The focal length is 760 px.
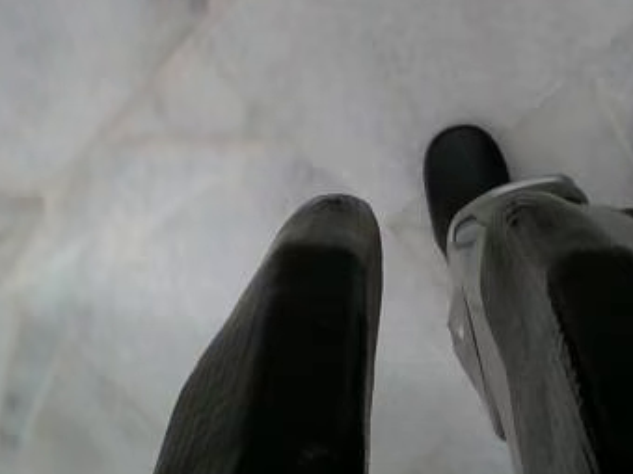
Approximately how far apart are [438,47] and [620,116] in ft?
0.550

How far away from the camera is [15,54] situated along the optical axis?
0.733 meters

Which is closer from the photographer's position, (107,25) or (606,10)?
(606,10)

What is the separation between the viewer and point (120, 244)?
736 millimetres

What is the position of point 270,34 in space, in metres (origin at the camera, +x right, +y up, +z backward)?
(-0.041, 0.183, -0.673)

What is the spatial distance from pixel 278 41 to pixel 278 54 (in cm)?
1.2

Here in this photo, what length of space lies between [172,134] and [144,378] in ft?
0.769

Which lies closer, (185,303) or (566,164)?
(566,164)

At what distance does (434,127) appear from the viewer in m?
0.656

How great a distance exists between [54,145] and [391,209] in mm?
328

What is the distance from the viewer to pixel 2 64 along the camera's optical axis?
2.419 feet

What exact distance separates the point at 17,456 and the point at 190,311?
238 mm

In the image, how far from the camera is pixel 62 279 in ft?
2.476

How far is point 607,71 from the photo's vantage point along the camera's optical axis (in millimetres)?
619

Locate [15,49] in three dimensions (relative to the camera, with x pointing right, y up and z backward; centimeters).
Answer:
(-28.6, 18.0, -73.2)

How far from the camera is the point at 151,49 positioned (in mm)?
701

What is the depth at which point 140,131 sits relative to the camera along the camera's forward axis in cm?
71.5

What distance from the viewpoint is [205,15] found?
684 mm

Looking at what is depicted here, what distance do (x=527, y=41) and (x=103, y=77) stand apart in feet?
1.283

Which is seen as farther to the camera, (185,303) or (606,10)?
(185,303)

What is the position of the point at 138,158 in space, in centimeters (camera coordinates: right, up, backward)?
(-16.5, 7.4, -71.9)
